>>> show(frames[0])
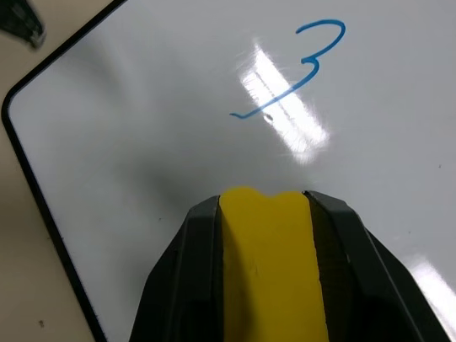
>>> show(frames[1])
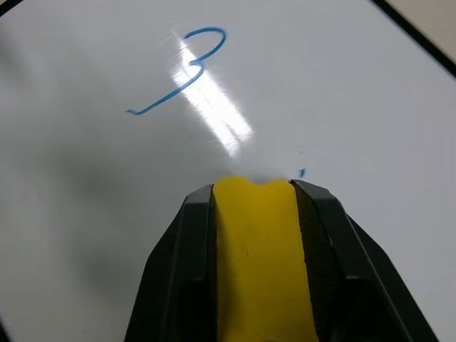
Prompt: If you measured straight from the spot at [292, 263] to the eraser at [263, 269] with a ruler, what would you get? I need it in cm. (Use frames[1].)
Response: 0.8 cm

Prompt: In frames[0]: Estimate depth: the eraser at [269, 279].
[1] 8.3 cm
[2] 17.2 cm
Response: 1

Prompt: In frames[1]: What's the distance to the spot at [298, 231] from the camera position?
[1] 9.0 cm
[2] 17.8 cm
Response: 1

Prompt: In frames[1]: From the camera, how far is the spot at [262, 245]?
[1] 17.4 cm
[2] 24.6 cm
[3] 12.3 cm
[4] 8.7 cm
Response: 4

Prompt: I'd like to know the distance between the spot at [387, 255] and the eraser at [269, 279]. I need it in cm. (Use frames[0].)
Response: 2.8 cm

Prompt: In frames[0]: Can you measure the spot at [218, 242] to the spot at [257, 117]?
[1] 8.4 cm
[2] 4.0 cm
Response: 1

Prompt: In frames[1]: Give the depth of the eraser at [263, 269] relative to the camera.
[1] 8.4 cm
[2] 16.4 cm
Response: 1

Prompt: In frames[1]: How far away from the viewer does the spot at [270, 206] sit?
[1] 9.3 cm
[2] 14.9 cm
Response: 1

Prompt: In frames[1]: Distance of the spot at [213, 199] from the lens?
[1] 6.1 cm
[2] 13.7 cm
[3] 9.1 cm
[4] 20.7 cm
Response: 3

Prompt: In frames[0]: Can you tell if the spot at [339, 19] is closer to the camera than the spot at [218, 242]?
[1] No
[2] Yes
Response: 1

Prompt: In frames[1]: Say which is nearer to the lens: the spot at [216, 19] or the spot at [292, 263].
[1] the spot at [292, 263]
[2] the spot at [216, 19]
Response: 1

